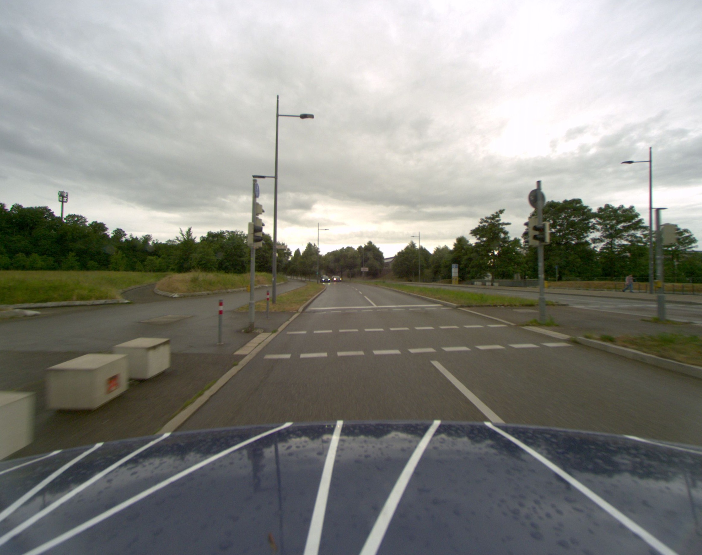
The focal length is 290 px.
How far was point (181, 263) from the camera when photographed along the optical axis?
185ft

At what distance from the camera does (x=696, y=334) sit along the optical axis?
8256 mm

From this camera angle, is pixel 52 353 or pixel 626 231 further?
pixel 626 231

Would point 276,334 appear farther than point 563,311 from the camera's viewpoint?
No

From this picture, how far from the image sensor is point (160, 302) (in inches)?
570

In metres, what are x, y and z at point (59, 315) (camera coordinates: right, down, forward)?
(-10.37, 1.37, 9.83)

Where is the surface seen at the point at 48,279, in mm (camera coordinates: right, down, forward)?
(-16262, 133, 14837)

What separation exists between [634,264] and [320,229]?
46.3 meters

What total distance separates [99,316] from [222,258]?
171 feet

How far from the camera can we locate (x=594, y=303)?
1669 centimetres

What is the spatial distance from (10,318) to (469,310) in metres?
15.9

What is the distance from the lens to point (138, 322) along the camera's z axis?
29.6 feet

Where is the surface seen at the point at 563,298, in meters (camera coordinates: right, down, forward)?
(15.13, 1.49, 21.13)

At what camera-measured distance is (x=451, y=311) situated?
1297 cm

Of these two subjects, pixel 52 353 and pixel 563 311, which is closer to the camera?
pixel 52 353

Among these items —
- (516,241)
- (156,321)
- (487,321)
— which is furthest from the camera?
(516,241)

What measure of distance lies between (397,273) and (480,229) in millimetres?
26696

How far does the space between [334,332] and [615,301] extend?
18388mm

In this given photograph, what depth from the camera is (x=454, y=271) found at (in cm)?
5366

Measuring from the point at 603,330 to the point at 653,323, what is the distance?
10.9 feet

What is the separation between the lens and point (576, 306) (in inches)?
610

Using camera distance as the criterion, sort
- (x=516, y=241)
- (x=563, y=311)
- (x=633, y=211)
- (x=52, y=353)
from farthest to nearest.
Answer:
1. (x=633, y=211)
2. (x=516, y=241)
3. (x=563, y=311)
4. (x=52, y=353)

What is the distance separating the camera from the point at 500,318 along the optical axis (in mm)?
10890
